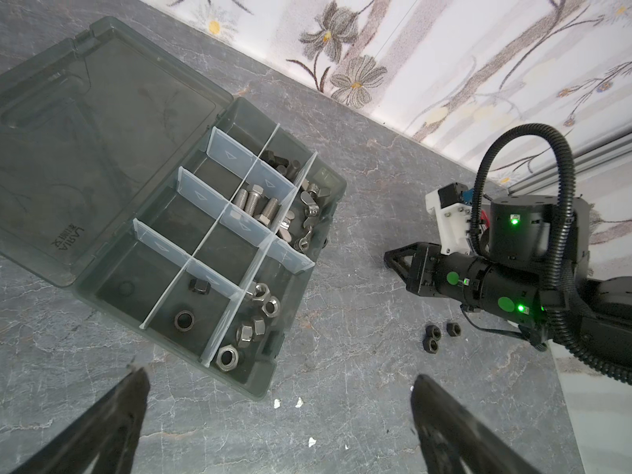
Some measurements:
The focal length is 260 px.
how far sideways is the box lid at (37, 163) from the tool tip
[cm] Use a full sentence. Centering the tool tip on the box lid at (37, 163) calls for a sideways translation of 25.4cm left.
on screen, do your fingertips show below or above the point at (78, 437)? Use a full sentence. The fingertips appear above the point at (78, 437) in the photo.
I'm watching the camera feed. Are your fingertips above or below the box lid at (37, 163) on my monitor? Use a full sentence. In the 2D image, the fingertips are below the box lid at (37, 163).
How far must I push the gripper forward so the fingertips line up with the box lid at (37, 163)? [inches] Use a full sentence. The forward offset of the box lid at (37, 163) from the gripper's fingertips along the tool axis is 8.8in.
